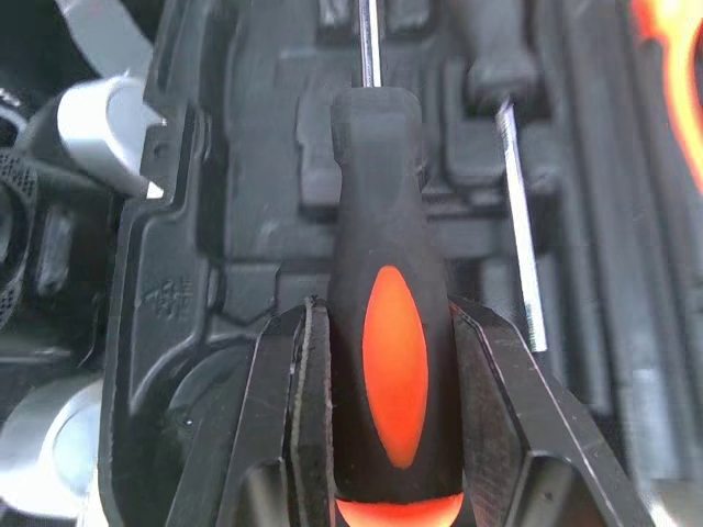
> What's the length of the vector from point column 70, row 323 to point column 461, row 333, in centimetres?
Roughly 26.2 centimetres.
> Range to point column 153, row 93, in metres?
Point column 153, row 93 sits about 0.145 metres away.
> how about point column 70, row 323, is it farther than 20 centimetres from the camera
yes
